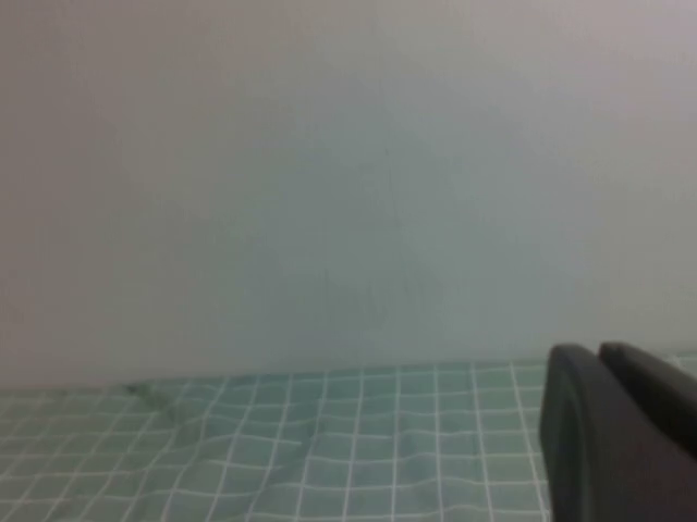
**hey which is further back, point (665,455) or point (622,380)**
point (622,380)

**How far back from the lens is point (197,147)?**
29.9 inches

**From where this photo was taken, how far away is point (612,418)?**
3.0 inches

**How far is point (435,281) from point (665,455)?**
29.5 inches

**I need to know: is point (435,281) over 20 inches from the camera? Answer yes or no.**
yes

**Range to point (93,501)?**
28.3 inches

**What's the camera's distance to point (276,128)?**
29.0 inches

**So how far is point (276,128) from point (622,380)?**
26.6 inches

